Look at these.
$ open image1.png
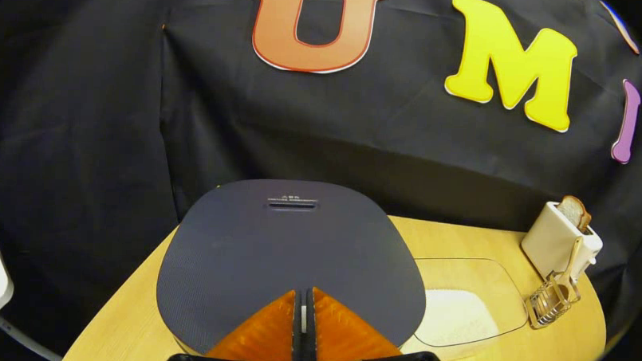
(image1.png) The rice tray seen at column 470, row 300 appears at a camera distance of 0.322 m.
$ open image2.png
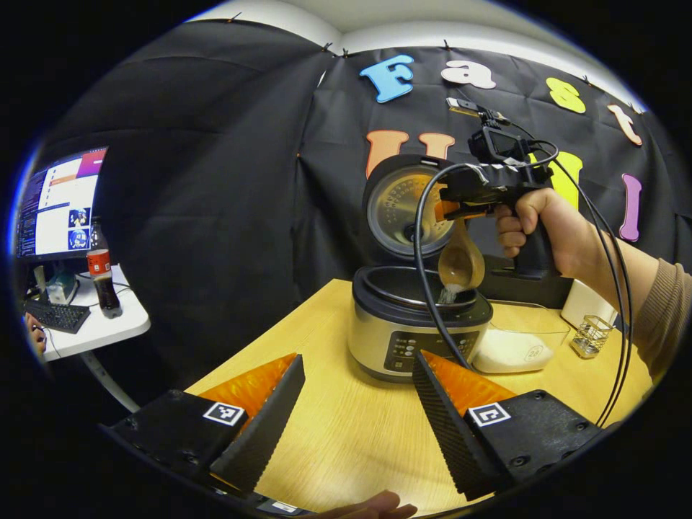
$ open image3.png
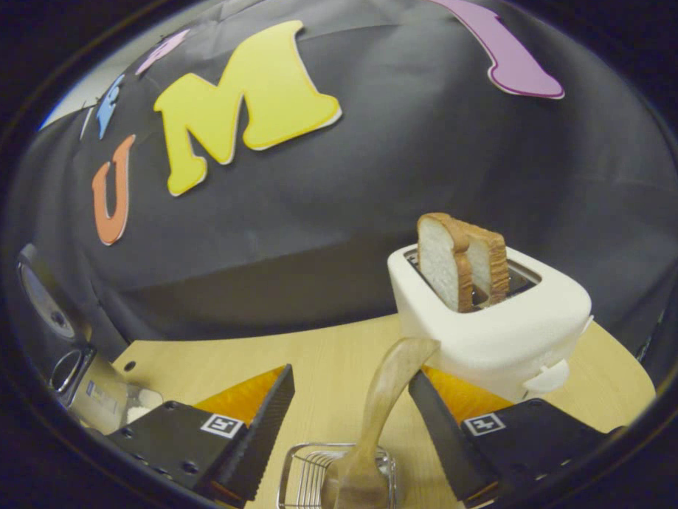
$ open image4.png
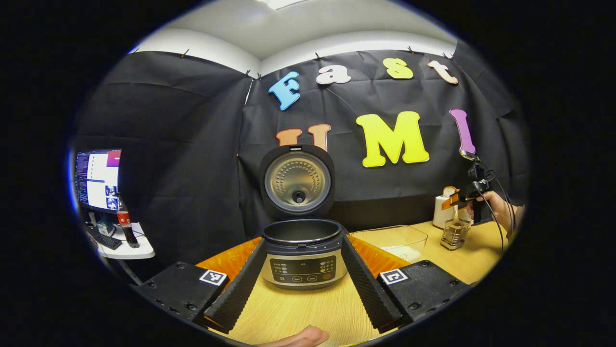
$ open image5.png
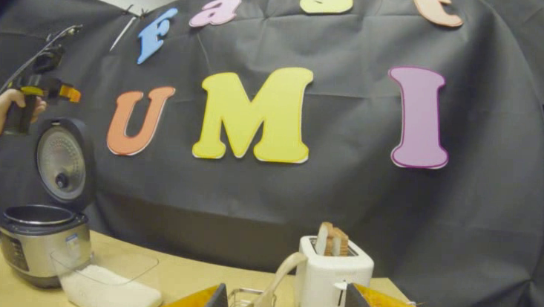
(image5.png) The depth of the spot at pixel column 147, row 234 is 0.706 m.
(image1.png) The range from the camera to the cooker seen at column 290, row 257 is 0.178 m.
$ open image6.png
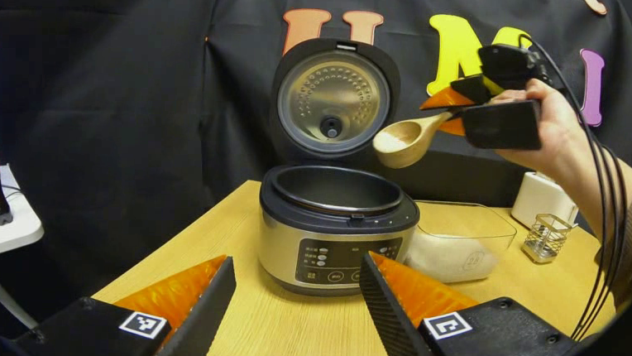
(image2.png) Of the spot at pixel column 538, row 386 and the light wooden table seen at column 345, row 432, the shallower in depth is the light wooden table seen at column 345, row 432.
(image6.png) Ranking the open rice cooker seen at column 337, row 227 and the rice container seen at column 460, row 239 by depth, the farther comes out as the rice container.
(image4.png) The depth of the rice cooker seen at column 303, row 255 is 0.214 m.
